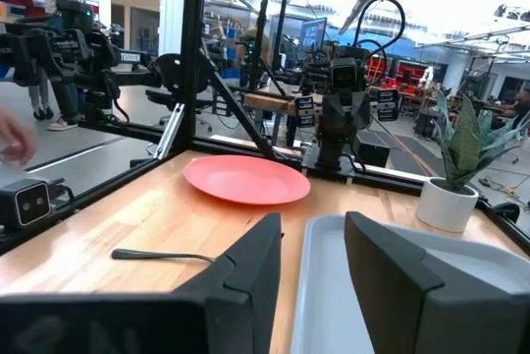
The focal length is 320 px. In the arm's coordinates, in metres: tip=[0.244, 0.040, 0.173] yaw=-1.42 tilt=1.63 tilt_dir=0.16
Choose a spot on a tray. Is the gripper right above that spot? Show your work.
Tray: at (329, 327)
Going straight down, the gripper lands: below the image
Error right in the image: about 0.061 m
Error up in the image: about 0.158 m
Image right, in the arm's axes = (cos(yaw), sin(yaw)) = (cos(-1.42), sin(-1.42)) = (0.150, -0.989)
Image up, in the arm's axes = (-sin(yaw), cos(yaw)) = (0.989, 0.150)
Move = error right * image right + error up * image up = 0.061 * (0.150, -0.989) + 0.158 * (0.989, 0.150) = (0.165, -0.037) m
Goal = tip + move = (0.244, 0.040) + (0.165, -0.037) = (0.409, 0.003) m
Distance to move = sqrt(0.165^2 + (-0.037)^2) = 0.169 m
Lined up (within 0.02 m)? 0.169 >= 0.02, so no
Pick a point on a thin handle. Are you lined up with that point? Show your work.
Thin handle: at (122, 254)
Going straight down, the gripper lands: below the image
Error right in the image: about -0.171 m
Error up in the image: about 0.217 m
Image right, in the arm's axes = (cos(yaw), sin(yaw)) = (cos(-1.42), sin(-1.42)) = (0.150, -0.989)
Image up, in the arm's axes = (-sin(yaw), cos(yaw)) = (0.989, 0.150)
Move = error right * image right + error up * image up = -0.171 * (0.150, -0.989) + 0.217 * (0.989, 0.150) = (0.189, 0.202) m
Goal = tip + move = (0.244, 0.040) + (0.189, 0.202) = (0.433, 0.242) m
Distance to move = sqrt(0.189^2 + 0.202^2) = 0.277 m
Lined up (within 0.02 m)? 0.277 >= 0.02, so no
